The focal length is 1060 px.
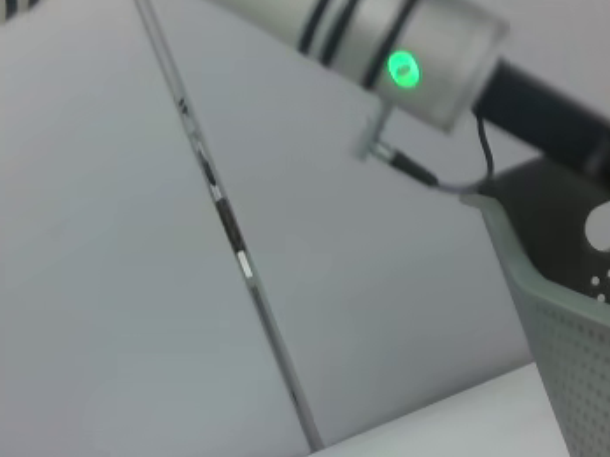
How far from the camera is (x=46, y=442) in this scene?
0.814 m

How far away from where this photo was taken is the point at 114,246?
0.798 m

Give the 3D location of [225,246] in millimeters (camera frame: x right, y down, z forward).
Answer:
(-61, 13, 812)

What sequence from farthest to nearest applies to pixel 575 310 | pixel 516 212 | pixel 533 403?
1. pixel 533 403
2. pixel 516 212
3. pixel 575 310

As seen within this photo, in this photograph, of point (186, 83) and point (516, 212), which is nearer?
point (516, 212)

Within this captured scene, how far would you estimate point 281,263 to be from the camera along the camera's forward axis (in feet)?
2.695

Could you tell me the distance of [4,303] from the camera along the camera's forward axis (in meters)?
0.793

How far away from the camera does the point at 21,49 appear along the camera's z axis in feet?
2.507

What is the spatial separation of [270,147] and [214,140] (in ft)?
0.141

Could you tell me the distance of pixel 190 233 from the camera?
0.806 m

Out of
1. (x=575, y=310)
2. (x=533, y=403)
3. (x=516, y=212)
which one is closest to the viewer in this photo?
(x=575, y=310)

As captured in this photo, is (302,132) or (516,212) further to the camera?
(302,132)

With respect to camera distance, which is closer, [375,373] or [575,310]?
[575,310]

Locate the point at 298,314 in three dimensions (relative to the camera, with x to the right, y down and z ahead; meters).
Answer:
(-0.005, 0.067, 0.830)

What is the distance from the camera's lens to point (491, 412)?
0.784 metres

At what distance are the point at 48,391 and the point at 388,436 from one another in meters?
0.265

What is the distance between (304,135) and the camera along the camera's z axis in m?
0.810

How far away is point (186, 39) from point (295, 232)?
0.166 metres

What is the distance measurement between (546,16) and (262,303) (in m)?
0.306

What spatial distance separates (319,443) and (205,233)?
7.61 inches

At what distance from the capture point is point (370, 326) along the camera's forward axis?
0.840 meters

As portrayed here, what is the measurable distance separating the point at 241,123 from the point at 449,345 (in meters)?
0.244

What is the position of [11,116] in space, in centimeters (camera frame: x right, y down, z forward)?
(-21.4, -8.2, 77.1)
